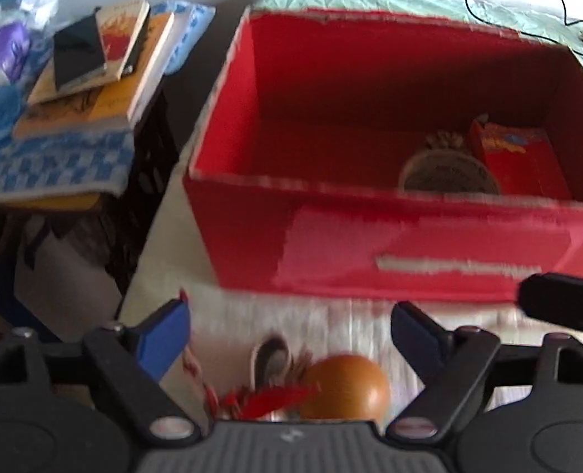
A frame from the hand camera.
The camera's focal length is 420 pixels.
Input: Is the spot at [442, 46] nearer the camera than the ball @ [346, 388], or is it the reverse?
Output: the ball @ [346, 388]
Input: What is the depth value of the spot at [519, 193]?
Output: 0.304 m
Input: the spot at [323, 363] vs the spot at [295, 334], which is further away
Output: the spot at [295, 334]
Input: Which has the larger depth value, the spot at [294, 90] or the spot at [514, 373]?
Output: the spot at [294, 90]
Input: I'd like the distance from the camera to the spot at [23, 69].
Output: 0.537 m
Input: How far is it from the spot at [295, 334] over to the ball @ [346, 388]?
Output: 0.082 m
